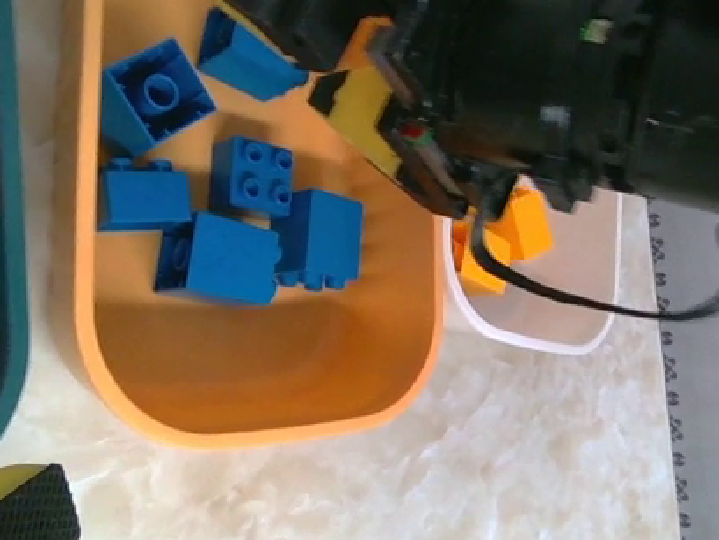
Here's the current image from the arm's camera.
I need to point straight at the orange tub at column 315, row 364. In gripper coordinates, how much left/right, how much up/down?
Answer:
Move 1.7 in to the left and 4.8 in down.
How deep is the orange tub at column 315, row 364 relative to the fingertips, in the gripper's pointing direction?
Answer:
Looks like 8.1 in.
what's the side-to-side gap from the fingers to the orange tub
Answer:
Maybe 1.7 in to the left.
